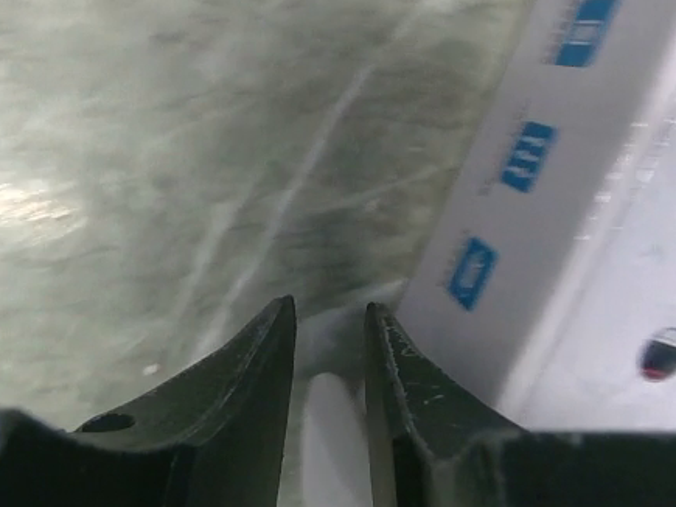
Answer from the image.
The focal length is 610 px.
I'd like the distance from the camera to point <361, 76>. Answer in cm. Leave out the unit.
15.4
Depth of point <658, 132> from the viewer? Answer in cm. Leave out the unit.
10.8
what depth is point <623, 156> at
Answer in cm. Leave out the unit.
10.9
Let me know the depth of point <645, 251>. Answer in cm. Leave out the unit.
11.6
